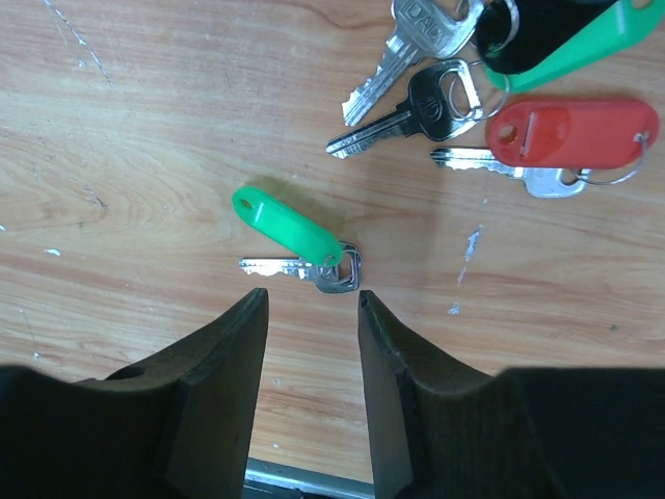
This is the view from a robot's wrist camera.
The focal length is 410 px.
<question>Identify the one closer to the camera: point (531, 285) or point (290, 48).</question>
<answer>point (290, 48)</answer>
<question>Of point (636, 171) and point (29, 174), which lies nearer to the camera?</question>
<answer>point (636, 171)</answer>
<question>Could you work out the distance between point (399, 313) and point (636, 171)? In mm, please. Leave out the unit.</question>
<answer>101</answer>
<question>Work out how far point (531, 285) is from point (361, 393). In mm, please. Leave out the unit.</question>
<answer>101</answer>
<question>Pick the nearer of point (361, 393) and point (399, 313).</question>
<answer>point (399, 313)</answer>
<question>depth of point (325, 101)
In mm, please. Leave out the unit.</question>
<answer>138</answer>
